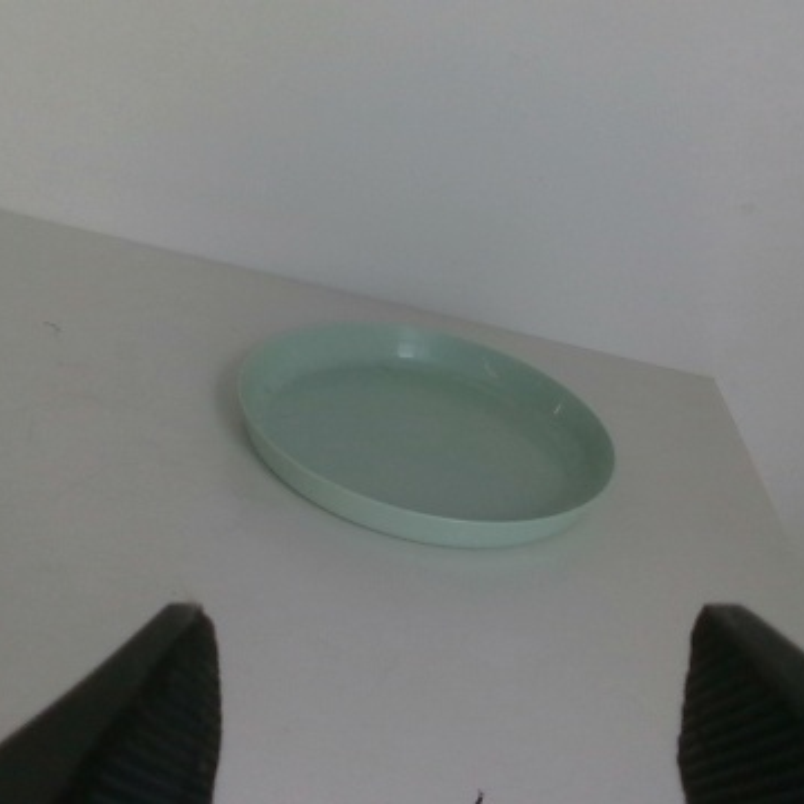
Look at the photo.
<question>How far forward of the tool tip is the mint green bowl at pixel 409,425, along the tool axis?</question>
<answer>Still 37.9 centimetres.</answer>
